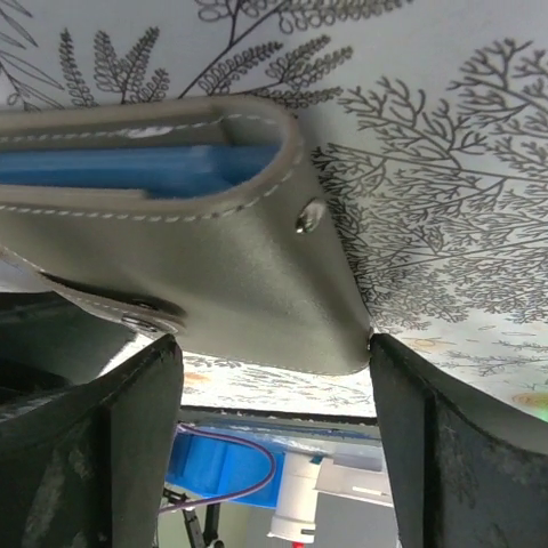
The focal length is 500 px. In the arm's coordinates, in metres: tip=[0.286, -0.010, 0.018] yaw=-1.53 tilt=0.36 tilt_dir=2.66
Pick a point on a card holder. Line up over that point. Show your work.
Card holder: at (247, 274)
Going straight down, the gripper lands at: (275, 340)
Offset right in the picture ≈ -0.004 m
Offset up in the picture ≈ 0.056 m
Picture right, in the arm's axes = (cos(yaw), sin(yaw)) = (cos(-1.53), sin(-1.53)) = (0.041, -0.999)
Picture up, in the arm's axes = (-sin(yaw), cos(yaw)) = (0.999, 0.041)
Move = offset right × picture right + offset up × picture up = -0.004 × (0.041, -0.999) + 0.056 × (0.999, 0.041) = (0.056, 0.006) m
Target = tip + move = (0.286, -0.010) + (0.056, 0.006) = (0.342, -0.004) m
Length of the move = √(0.056² + 0.006²) = 0.056 m
Lined up before the move (within 0.02 m)? 0.056 ≥ 0.02, so no
